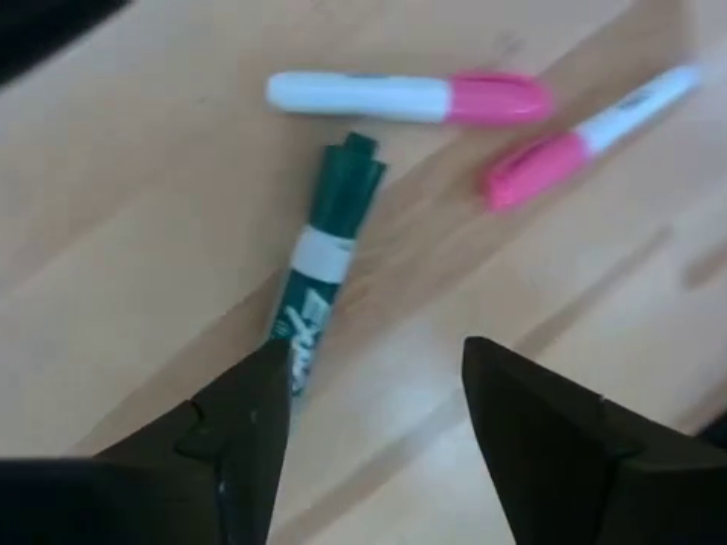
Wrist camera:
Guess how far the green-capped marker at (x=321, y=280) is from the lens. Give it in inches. It's 5.5in away.
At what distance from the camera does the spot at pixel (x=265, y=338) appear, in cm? Roughly 15.7cm.
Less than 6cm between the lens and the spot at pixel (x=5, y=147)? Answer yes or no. No
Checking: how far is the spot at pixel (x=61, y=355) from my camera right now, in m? Approximately 0.134m.
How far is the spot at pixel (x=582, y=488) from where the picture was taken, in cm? About 6.7cm from the camera.
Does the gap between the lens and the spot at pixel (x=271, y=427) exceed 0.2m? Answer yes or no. No
